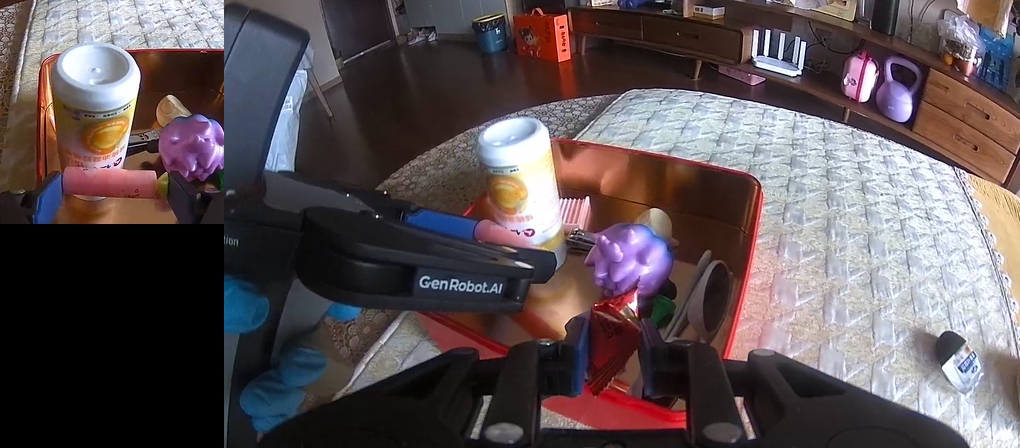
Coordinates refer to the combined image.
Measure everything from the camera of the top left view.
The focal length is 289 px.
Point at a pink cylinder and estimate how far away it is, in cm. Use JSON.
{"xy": [108, 183], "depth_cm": 14.3}
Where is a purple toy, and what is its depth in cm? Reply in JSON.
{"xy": [195, 146], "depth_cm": 18.5}
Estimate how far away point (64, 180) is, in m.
0.14
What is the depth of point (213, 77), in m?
0.27
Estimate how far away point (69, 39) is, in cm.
34.7
